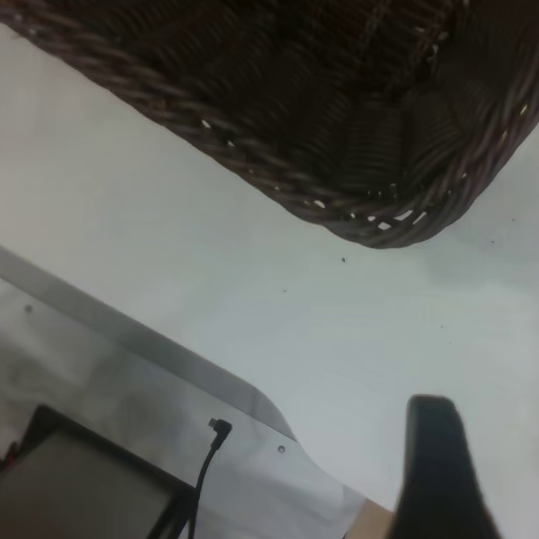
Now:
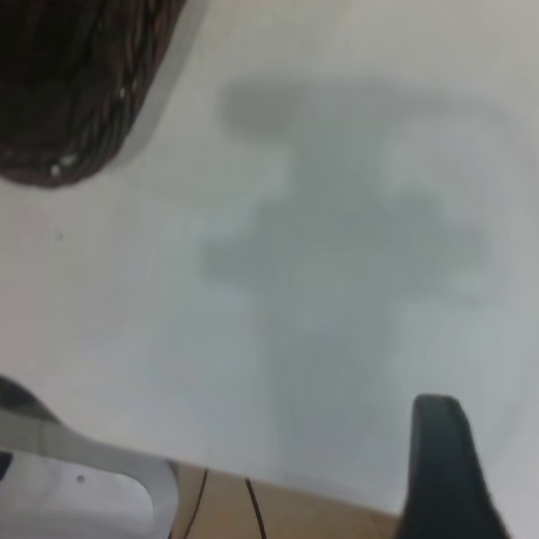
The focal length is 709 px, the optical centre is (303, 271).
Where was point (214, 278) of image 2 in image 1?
[502, 340]
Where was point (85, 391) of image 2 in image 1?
[334, 423]
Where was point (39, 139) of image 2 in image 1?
[371, 185]
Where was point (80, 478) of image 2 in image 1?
[281, 448]
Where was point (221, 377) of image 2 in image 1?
[483, 447]
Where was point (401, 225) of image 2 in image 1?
out of view
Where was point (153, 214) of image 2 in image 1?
[450, 255]
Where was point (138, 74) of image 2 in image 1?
[512, 132]
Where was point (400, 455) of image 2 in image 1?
out of view
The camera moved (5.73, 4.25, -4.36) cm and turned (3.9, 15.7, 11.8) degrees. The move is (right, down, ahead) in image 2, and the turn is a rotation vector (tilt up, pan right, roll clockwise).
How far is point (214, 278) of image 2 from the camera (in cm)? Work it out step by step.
Same point in image 1: (502, 340)
Lens distortion: small
Without the rotation = (502, 340) rotated by (-3.9, -15.7, -11.8) degrees = (319, 364)
Disparity in x = 319 - 214 = 105 px
Pixels from centre = 319 - 303 = 16 px
Depth = (focal length × move right - pixels from centre × move ahead) / disparity = (709 × 5.73 - 16 × (-4.36)) / 105 = (4062.57 - (-69.76)) / 105 = 4132.33 / 105 = 39.4 cm
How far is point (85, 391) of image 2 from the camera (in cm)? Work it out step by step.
Same point in image 1: (334, 423)
Lens distortion: small
Without the rotation = (334, 423) rotated by (-3.9, -15.7, -11.8) degrees = (174, 488)
Disparity in y = 488 - 391 = 97 px
Pixels from centre = 488 - 271 = 217 px
Depth = (focal length × move down - pixels from centre × move ahead) / disparity = (709 × 4.25 - 217 × (-4.36)) / 97 = (3013.25 - (-946.12)) / 97 = 3959.37 / 97 = 40.8 cm
